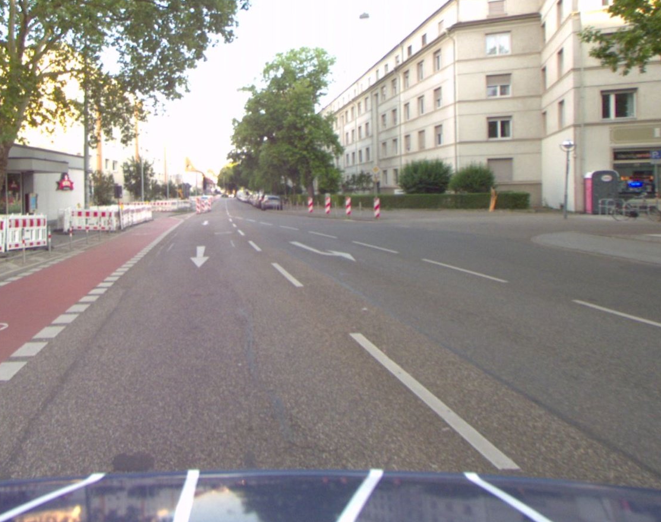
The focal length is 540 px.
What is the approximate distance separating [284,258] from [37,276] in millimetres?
5943

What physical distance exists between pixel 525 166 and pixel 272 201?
69.9 ft

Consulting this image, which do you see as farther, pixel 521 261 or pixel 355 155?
pixel 355 155

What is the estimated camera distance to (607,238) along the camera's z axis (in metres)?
19.0

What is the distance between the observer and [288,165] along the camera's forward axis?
66.5 meters

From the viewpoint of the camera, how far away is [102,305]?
8.07 meters

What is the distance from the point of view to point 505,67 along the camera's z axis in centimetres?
4142

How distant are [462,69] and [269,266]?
3441 cm

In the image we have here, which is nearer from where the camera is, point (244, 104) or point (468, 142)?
point (468, 142)

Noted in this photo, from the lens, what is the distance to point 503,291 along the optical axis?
32.5 feet

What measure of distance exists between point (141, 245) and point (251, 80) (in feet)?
128

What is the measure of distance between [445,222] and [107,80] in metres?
17.0

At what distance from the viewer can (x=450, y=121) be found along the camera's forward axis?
144ft

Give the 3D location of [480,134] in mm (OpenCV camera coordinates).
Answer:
(10207, -9335, 42251)

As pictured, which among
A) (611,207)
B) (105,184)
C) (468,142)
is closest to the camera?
(611,207)

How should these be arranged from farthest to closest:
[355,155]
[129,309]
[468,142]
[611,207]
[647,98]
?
[355,155] > [468,142] > [647,98] > [611,207] > [129,309]

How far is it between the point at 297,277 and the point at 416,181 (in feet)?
98.7

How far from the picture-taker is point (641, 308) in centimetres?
895

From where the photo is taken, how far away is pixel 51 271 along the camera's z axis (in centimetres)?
1182

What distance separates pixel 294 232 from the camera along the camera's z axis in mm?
22212

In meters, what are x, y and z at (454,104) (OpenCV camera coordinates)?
(8.66, -11.88, 42.98)

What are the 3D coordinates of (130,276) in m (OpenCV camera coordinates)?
(-4.30, 0.36, 11.04)

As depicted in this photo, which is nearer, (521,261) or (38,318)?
(38,318)
